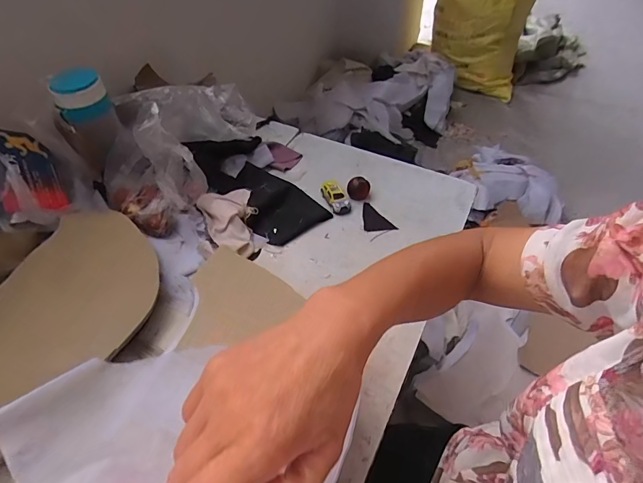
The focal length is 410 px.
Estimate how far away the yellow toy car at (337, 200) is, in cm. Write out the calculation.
Opposite edges: (325, 181), (347, 214)
Real size ≈ 6.0 cm
Size in pixels = √((347 - 325)² + (214 - 181)²) = 40 px
Depth = focal length × real size / size in pixels = 410 × 6.0 / 40 = 61.5 cm
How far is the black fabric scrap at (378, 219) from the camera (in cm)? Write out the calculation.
Opposite edges: (364, 202), (396, 230)
Real size ≈ 6.4 cm
Size in pixels = √((396 - 364)² + (230 - 202)²) = 43 px
Depth = focal length × real size / size in pixels = 410 × 6.4 / 43 = 61.0 cm
